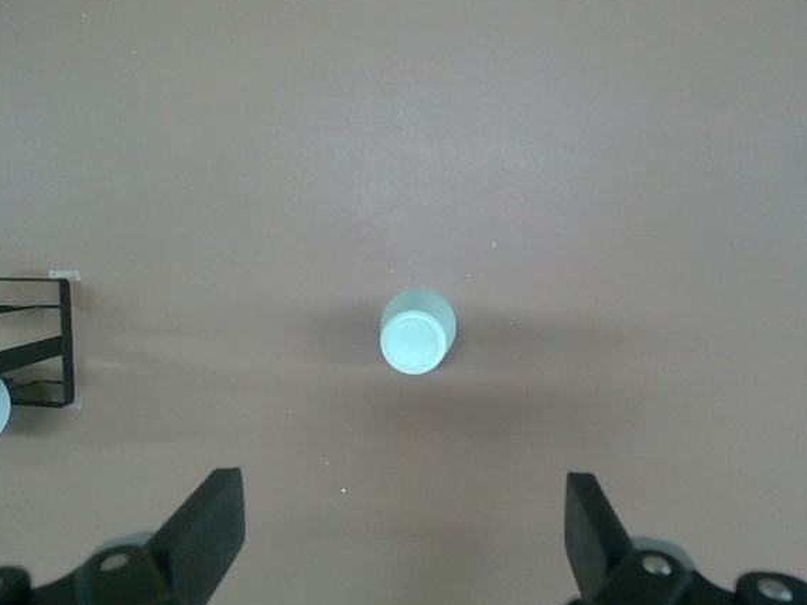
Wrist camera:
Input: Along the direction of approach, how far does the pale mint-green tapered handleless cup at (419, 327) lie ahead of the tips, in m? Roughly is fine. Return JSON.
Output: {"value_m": 0.30}
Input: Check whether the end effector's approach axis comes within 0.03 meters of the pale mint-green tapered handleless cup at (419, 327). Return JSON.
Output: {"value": true}
